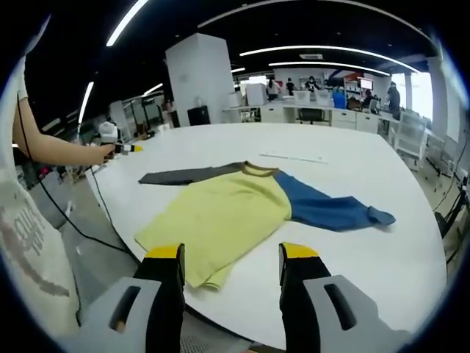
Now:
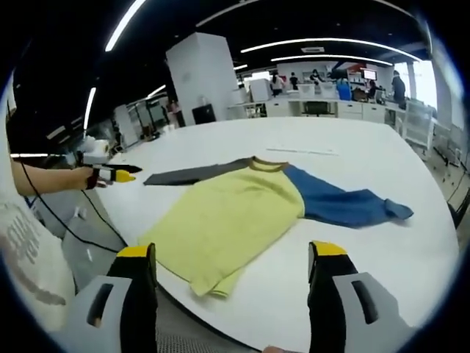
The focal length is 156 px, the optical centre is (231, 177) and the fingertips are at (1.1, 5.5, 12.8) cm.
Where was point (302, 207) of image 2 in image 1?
[289, 210]
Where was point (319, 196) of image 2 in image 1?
[306, 201]
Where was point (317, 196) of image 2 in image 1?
[304, 201]
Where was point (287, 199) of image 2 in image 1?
[275, 203]
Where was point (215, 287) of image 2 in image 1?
[208, 279]
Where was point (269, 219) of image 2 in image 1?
[258, 220]
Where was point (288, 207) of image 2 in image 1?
[276, 209]
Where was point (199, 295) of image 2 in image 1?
[194, 287]
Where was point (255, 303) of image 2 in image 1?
[245, 295]
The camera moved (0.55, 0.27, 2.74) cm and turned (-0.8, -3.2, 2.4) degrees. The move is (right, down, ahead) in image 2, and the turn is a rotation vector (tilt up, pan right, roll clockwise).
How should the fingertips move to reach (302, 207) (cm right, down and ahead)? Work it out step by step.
Match in image 1: (289, 210)
Lens distortion: small
Corrected for the turn = (289, 210) rotated by (0.8, 3.2, -2.4) degrees = (300, 206)
Shift in x = 300 - 302 = -2 px, too small to triangulate
Depth by eye ≈ 29.4 cm
Right of the camera ≈ 14.7 cm
Down from the camera ≈ 6.2 cm
From the fingertips = (right, down, depth) - fingertips = (14.7, 6.2, 29.4) - (1.1, 5.5, 12.8) = (13.6, 0.7, 16.6) cm
Between the fingers? no
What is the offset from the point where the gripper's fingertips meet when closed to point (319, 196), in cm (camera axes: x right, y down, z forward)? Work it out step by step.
Match in image 1: (306, 201)
Lens distortion: too large to triangulate
Depth by eye ≈ 30.8 cm
Right of the camera ≈ 19.8 cm
Down from the camera ≈ 4.4 cm
From the fingertips = (right, down, depth) - fingertips = (19.8, 4.4, 30.8) - (1.1, 5.5, 12.8) = (18.7, -1.1, 18.0) cm
Between the fingers? no
